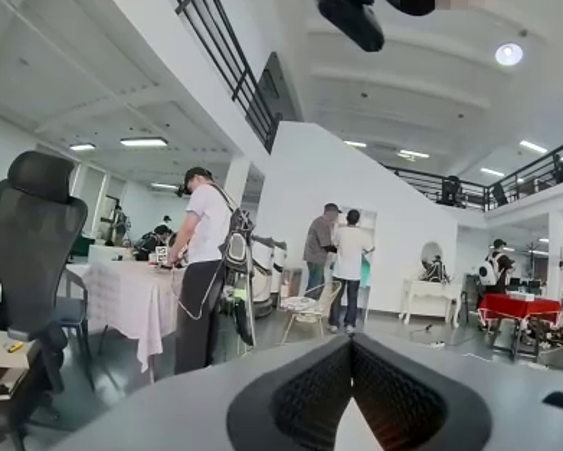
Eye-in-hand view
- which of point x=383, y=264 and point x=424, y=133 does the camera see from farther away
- Point x=424, y=133
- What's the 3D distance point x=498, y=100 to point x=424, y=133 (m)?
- 2.77 m
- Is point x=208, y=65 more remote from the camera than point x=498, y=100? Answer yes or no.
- No
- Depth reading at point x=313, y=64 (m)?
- 5.30 m
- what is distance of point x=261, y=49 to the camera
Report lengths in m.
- 3.63 m
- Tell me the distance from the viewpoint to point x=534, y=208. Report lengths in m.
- 2.48 m
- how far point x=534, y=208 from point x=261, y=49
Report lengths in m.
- 6.45 m
